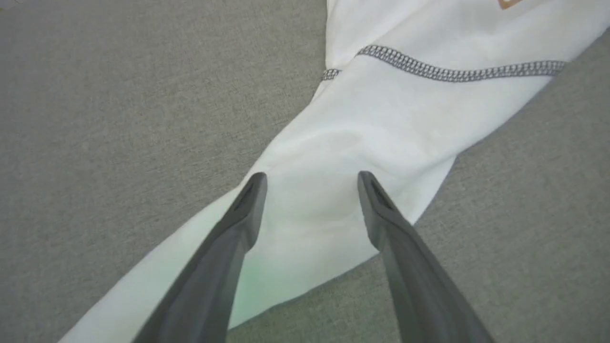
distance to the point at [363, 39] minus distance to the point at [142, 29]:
-3.2 centimetres
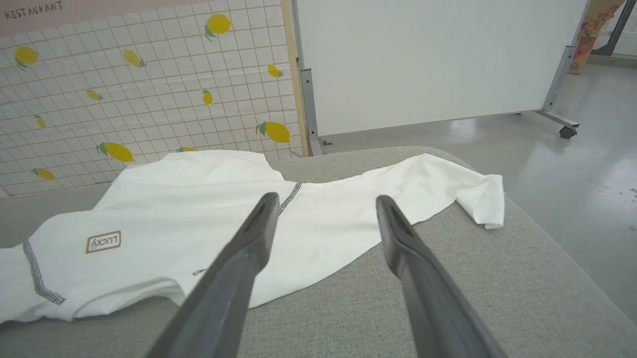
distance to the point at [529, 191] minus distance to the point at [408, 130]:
-44.0 centimetres
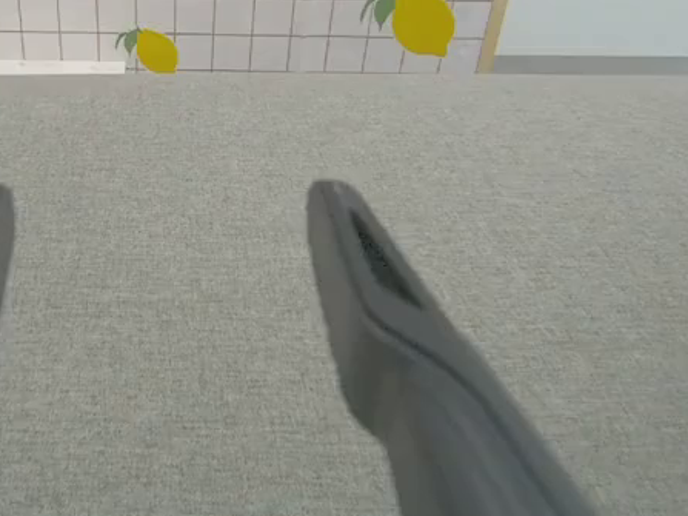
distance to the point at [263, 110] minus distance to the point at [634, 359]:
11.5 centimetres
